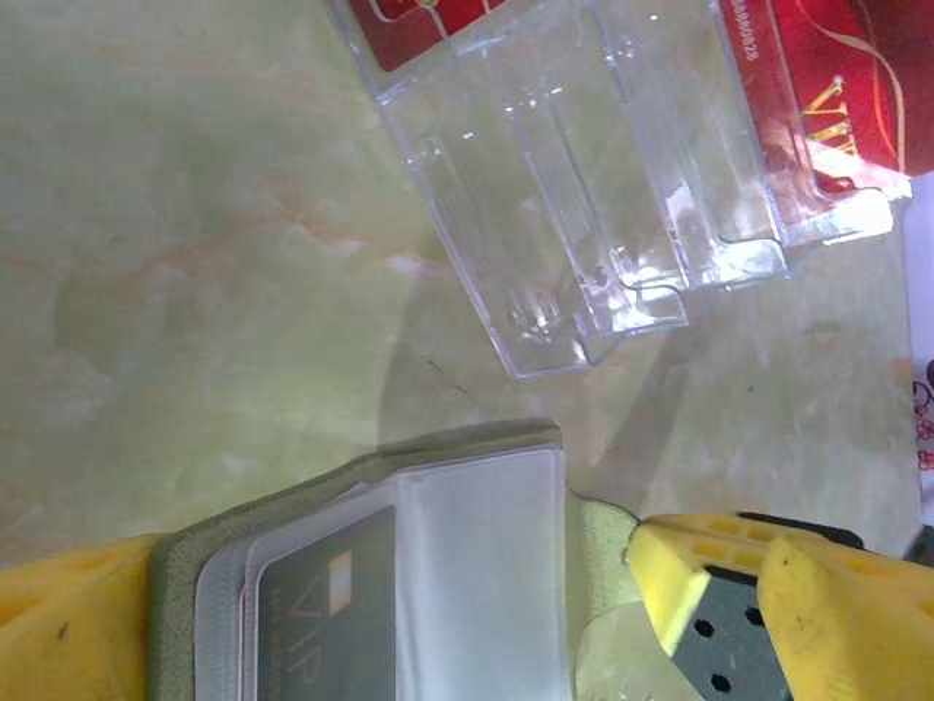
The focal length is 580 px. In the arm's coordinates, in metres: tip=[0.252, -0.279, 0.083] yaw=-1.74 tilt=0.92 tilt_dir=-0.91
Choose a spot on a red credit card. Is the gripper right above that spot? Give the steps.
Red credit card: pixel (400, 28)
Going straight down, the gripper lands at: (297, 488)
Gap right in the image ≈ 0.016 m
Gap up in the image ≈ 0.126 m
Image right, in the arm's axes = (cos(yaw), sin(yaw)) = (cos(-1.74), sin(-1.74)) = (-0.168, -0.986)
Image up, in the arm's axes = (-sin(yaw), cos(yaw)) = (0.986, -0.168)
Move = gap right × image right + gap up × image up = 0.016 × (-0.168, -0.986) + 0.126 × (0.986, -0.168) = (0.122, -0.037) m
Goal = tip + move = (0.252, -0.279) + (0.122, -0.037) = (0.374, -0.316) m
Length of the move = √(0.122² + (-0.037)²) = 0.127 m
Lined up (within 0.02 m)? 0.127 ≥ 0.02, so no
